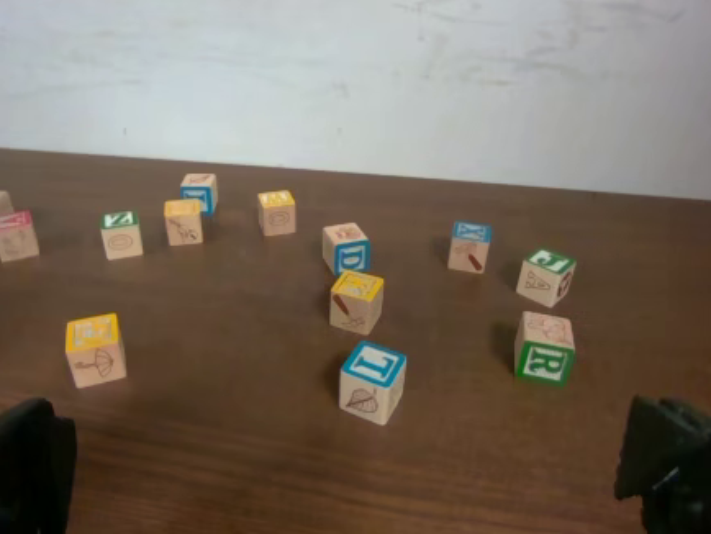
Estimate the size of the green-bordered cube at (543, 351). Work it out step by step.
Physical size ≈ 4.3 cm
Endpoints: (539, 381), (550, 316)
Size in the image = √((550 − 539)² + (381 − 316)²) = 66 px
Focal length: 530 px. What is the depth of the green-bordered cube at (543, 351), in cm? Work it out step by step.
Depth = focal length × physical size ÷ size in the image = 530 × 4.3 ÷ 66 = 34.5 cm
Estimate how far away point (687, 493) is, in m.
0.07
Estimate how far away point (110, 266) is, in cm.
45.0
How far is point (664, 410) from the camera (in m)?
0.08
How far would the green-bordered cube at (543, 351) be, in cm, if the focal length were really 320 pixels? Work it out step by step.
Depth = focal length × physical size ÷ size in the image = 320 × 4.3 ÷ 66 = 20.8 cm
